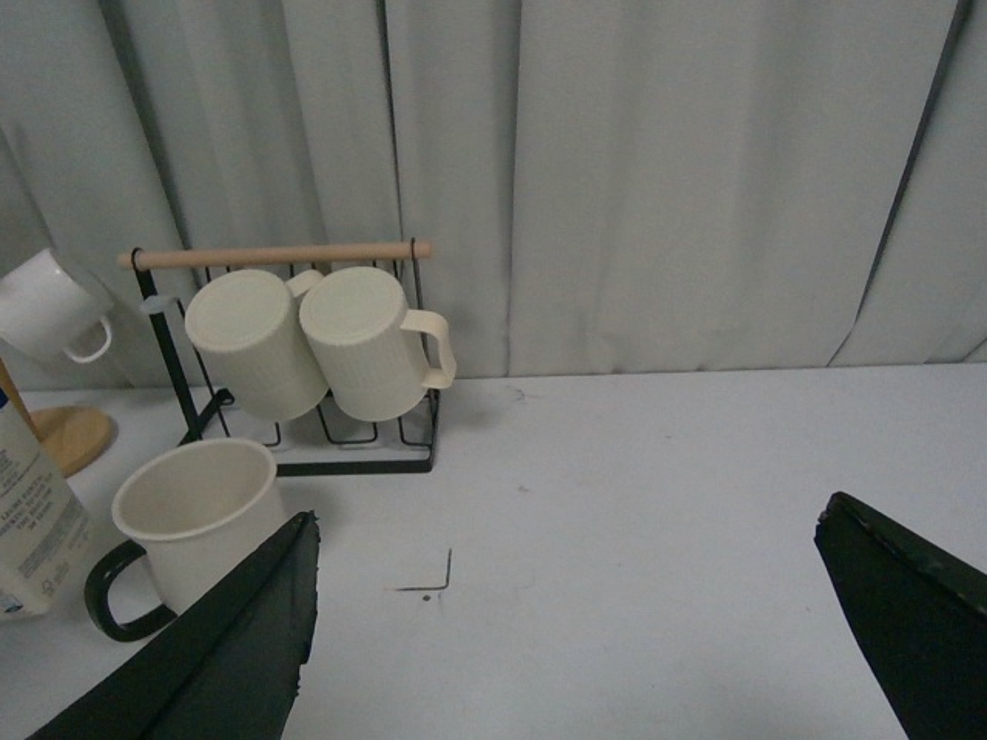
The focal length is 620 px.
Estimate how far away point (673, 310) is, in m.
0.598
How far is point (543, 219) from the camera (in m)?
0.527
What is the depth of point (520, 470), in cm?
51.8
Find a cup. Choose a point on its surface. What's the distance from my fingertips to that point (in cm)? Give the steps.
Where the fingertips would meet: pixel (542, 515), depth ≈ 10.0 cm
Cup: pixel (361, 327), depth ≈ 42.0 cm
Ahead = object depth - fingertip depth = 42.0 - 10.0 = 32.0 cm
Right of the fingertips ≈ -9.9 cm
Down from the fingertips ≈ -5.7 cm
Total distance = sqrt(ahead^2 + right^2 + down^2) = sqrt(32.0^2 + (-9.9)^2 + (-5.7)^2) = 34.0 cm
